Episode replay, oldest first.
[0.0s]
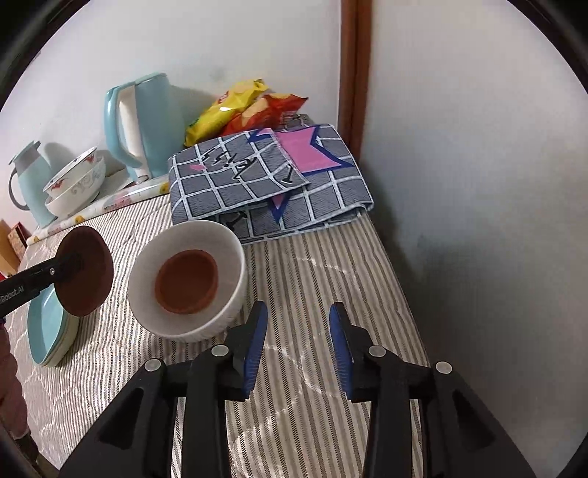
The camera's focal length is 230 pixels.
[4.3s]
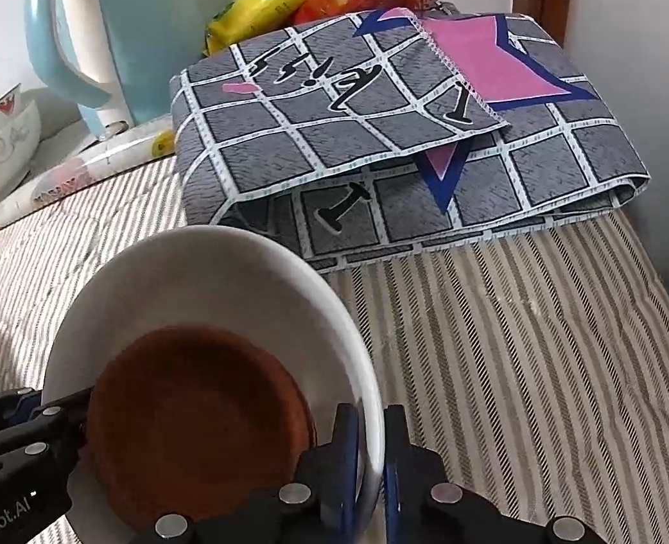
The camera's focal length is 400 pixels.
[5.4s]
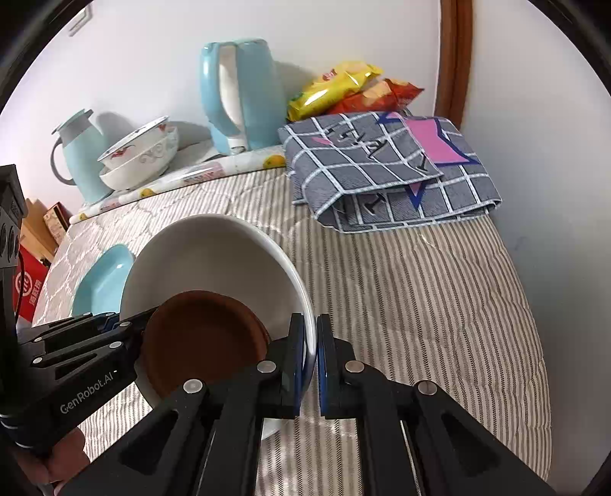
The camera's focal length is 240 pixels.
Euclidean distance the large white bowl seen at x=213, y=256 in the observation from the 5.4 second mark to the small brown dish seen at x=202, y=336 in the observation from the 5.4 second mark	4.9 centimetres
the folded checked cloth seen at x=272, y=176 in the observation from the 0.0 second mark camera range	29.1 centimetres
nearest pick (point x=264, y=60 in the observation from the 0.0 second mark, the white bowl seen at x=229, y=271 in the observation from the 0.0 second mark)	The white bowl seen at x=229, y=271 in the observation from the 0.0 second mark
